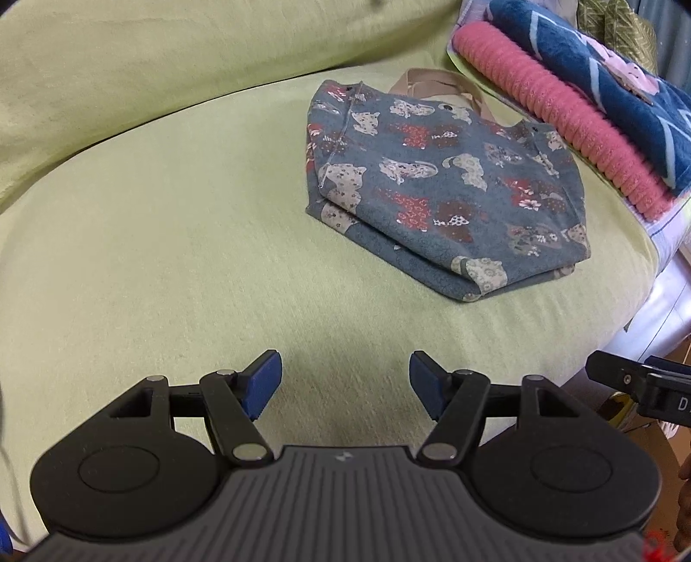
(1) Give an estimate of the distance between point (563,181) and point (439,327). I need it in centimetres. A rough figure will do. Tell me briefly.
Solution: A straight line from point (563,181) to point (439,327) would be 23 cm long.
(2) Find the real distance, not the image one, between point (330,201) and point (362,116). I need it in centimetres. A rough figure will do. Tell me briefly.
Solution: Straight-line distance, point (330,201) to point (362,116): 15 cm.
(3) Let me know whether point (330,201) is farther from the camera than 20 cm.
Solution: Yes.
(4) From the viewpoint of this shot, is point (563,181) under 40 cm away?
Solution: Yes.
